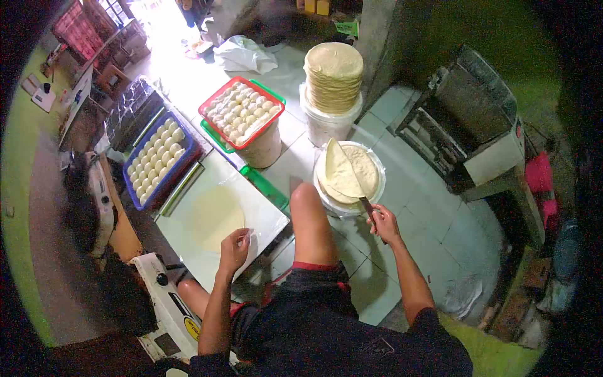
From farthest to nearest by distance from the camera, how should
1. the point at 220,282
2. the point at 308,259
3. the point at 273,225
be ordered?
the point at 273,225 > the point at 308,259 > the point at 220,282

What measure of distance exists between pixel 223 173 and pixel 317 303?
51.7 cm

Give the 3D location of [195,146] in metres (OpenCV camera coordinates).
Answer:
(-0.358, -0.150, 0.612)

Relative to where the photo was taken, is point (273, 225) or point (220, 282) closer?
point (220, 282)

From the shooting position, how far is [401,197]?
1003 millimetres

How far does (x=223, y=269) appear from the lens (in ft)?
1.356

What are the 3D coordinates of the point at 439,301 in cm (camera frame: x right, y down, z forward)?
(89.1, 70.0, 79.3)

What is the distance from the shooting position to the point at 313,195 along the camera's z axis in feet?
1.911

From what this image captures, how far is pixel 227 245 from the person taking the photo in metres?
0.449

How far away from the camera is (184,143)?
60.2cm

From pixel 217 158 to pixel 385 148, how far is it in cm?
97.0

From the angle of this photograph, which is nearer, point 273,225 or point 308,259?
point 308,259

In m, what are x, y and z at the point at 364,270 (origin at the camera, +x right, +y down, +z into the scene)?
(0.382, 0.461, 0.971)

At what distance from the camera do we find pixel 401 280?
0.399 metres

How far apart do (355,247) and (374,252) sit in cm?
12.2

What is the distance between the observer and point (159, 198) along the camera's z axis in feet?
1.856

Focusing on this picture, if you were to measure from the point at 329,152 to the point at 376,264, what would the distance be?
735 mm

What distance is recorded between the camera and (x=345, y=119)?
832 mm

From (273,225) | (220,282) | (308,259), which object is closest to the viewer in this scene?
(220,282)

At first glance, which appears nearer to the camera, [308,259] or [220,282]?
[220,282]

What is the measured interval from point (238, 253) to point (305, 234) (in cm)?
19.8

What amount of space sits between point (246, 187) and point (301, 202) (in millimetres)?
182

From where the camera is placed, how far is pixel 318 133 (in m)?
1.008
